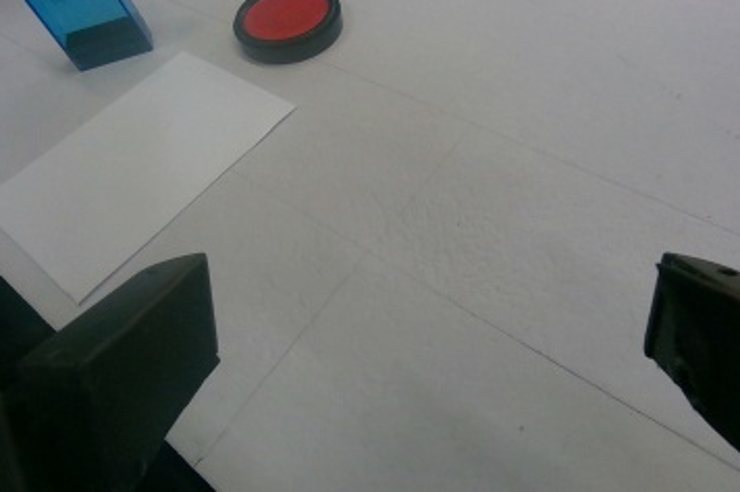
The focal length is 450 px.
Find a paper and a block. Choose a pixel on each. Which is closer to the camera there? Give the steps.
Paper: pixel (140, 167), depth ≈ 24.6 cm
Block: pixel (88, 28), depth ≈ 27.4 cm
Comparison: 24.6 < 27.4
Closer to the camera: paper
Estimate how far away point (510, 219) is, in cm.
20.6
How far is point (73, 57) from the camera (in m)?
0.286
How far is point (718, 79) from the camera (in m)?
0.237
